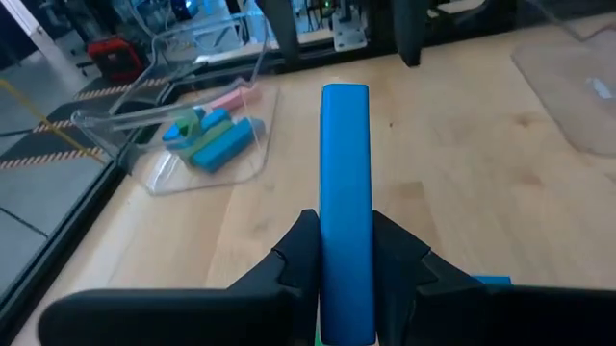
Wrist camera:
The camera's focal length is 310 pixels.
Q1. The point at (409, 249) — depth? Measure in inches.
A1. 2.9

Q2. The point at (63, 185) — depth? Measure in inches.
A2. 77.6

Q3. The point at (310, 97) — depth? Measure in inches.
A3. 17.3

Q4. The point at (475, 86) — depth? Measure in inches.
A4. 14.7

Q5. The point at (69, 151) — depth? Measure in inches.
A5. 90.6

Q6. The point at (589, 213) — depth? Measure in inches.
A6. 8.9

